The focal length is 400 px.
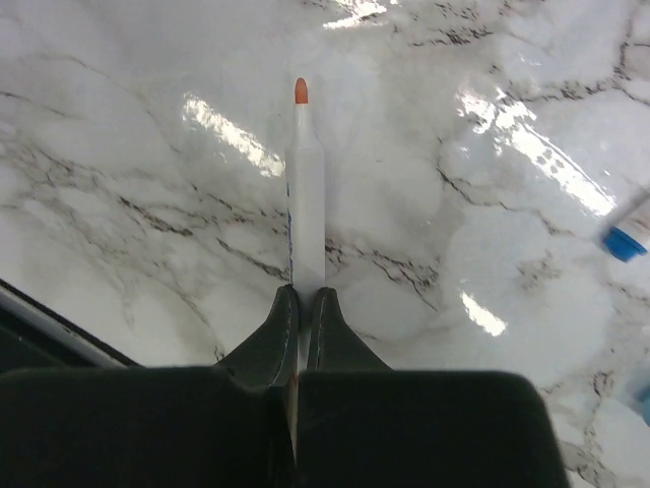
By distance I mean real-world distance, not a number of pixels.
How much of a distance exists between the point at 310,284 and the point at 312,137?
0.049m

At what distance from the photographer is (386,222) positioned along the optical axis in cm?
14.7

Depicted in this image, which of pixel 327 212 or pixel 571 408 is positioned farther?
pixel 571 408

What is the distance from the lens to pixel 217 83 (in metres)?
0.134

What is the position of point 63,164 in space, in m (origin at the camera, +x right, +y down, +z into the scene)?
(-0.100, -0.031, 0.149)

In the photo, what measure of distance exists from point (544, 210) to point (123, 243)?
16.1 centimetres

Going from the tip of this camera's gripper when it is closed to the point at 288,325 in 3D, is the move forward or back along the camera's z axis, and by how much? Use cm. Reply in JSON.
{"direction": "back", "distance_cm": 4.4}

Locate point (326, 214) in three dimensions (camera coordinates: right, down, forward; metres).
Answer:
(0.000, -0.012, 0.148)

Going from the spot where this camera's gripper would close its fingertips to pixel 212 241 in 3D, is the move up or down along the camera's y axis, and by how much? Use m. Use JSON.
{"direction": "up", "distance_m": 0.022}

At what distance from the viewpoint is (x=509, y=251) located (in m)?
0.148

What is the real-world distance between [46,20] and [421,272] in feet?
0.514

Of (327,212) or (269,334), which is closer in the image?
(269,334)

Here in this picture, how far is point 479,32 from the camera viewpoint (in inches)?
4.82

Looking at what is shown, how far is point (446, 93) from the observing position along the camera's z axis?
0.426 feet

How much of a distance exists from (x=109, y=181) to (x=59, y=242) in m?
0.037

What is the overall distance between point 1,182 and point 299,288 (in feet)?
0.409

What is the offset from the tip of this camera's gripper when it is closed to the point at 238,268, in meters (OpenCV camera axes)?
(-0.030, -0.011, 0.010)

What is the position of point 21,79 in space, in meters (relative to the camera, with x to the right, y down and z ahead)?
(-0.108, -0.058, 0.139)

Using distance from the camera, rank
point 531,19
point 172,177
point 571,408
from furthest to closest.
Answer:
1. point 571,408
2. point 172,177
3. point 531,19

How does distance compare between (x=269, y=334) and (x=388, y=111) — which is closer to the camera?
(x=269, y=334)

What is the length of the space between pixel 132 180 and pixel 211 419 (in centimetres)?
13.5

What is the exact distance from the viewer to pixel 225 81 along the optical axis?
13.4cm

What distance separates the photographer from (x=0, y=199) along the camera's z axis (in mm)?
157

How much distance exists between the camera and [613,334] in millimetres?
157

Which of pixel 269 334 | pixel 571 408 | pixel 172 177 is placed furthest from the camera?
pixel 571 408

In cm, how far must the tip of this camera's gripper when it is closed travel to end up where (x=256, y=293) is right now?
2.7

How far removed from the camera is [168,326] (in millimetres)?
172
